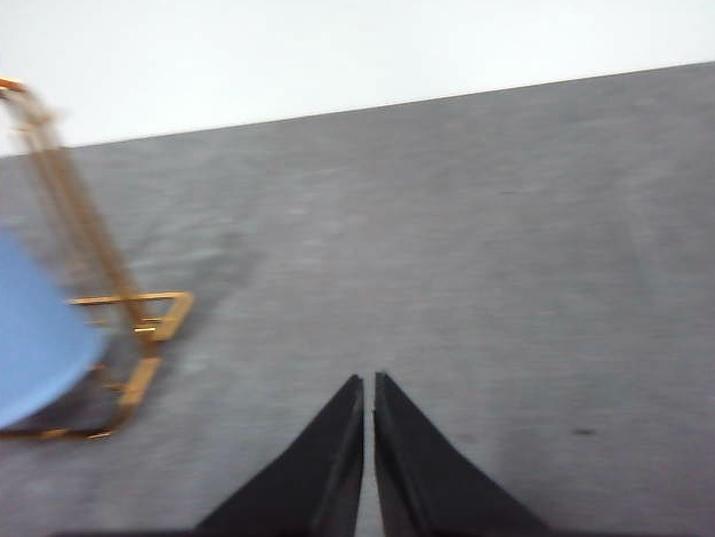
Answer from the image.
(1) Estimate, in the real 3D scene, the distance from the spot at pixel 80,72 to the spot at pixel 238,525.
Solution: around 0.811m
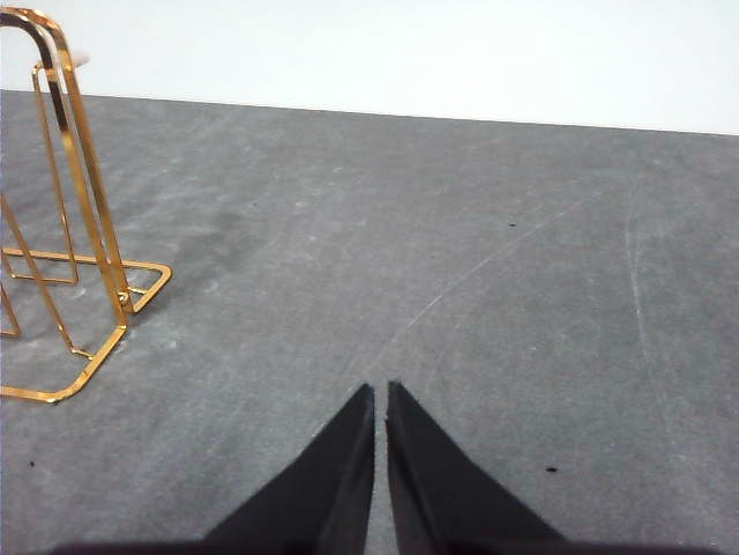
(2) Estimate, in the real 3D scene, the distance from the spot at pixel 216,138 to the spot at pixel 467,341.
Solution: around 0.417m
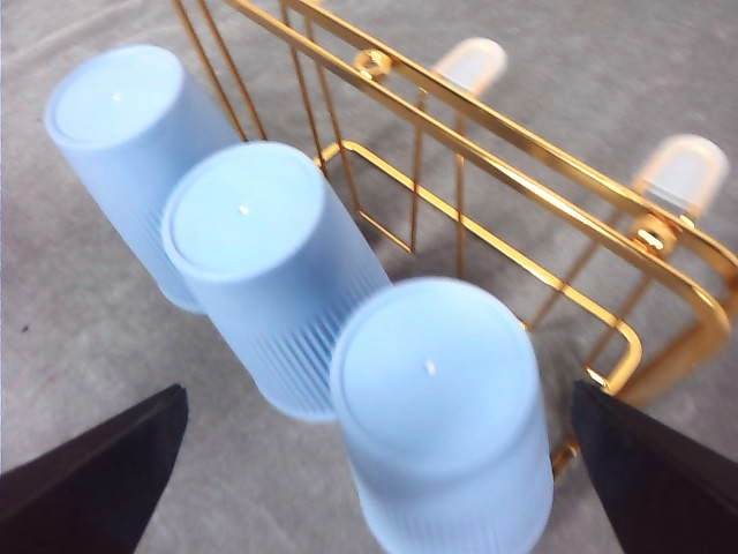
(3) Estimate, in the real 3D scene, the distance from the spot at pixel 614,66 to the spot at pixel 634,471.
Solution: around 0.341m
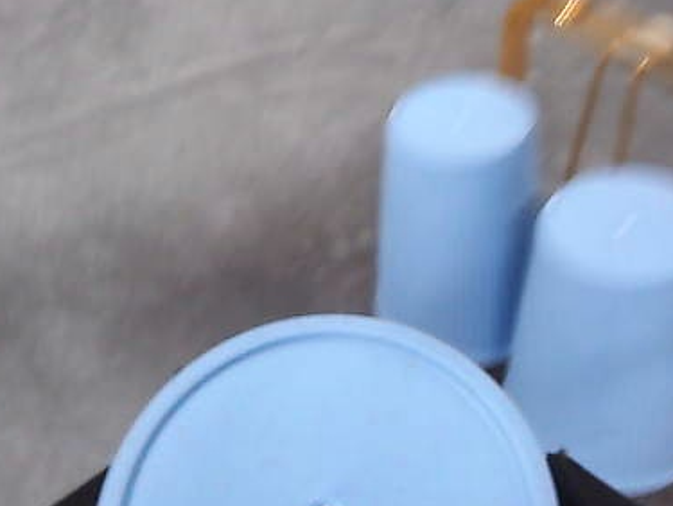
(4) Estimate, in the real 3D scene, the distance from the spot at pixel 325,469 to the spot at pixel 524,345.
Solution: around 0.218m
